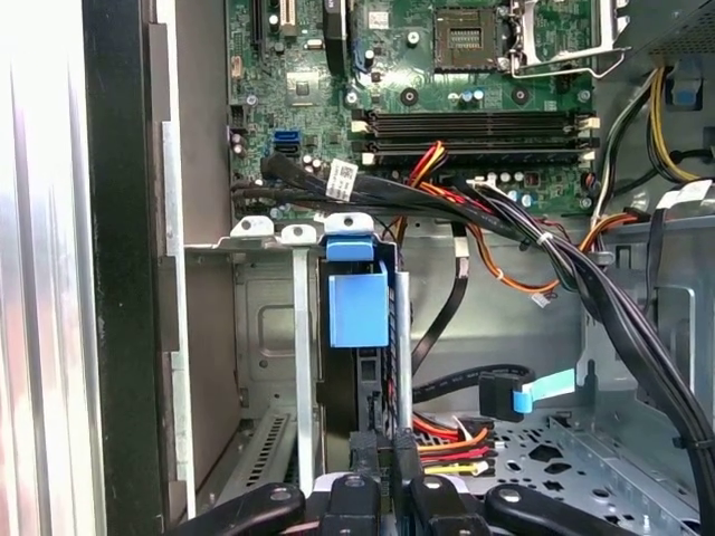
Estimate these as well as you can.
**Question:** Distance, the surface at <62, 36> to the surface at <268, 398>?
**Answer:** About 29.0 cm.

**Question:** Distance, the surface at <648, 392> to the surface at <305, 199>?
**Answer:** About 18.8 cm.

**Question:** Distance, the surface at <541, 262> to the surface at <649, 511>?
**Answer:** About 16.3 cm.

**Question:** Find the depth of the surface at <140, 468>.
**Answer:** About 14.3 cm.

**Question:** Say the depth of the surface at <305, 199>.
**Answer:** About 24.1 cm.

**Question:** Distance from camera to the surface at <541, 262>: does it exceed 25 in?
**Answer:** No.

